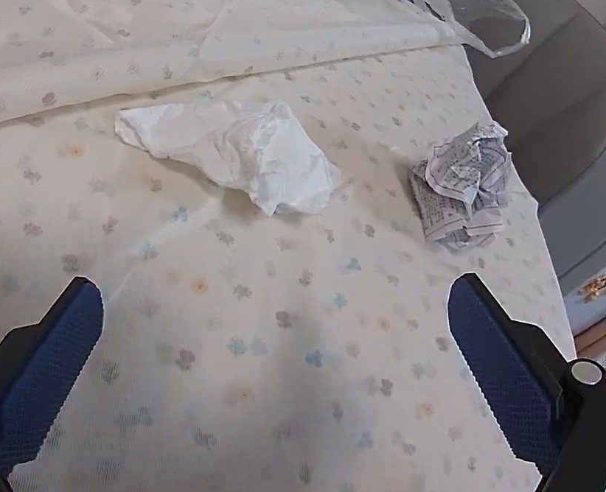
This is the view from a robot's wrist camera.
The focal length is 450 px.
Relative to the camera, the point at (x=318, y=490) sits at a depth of 15.6 centimetres.
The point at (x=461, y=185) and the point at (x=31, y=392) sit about 23.4 centimetres from each other.
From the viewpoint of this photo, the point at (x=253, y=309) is 18.5 centimetres away.
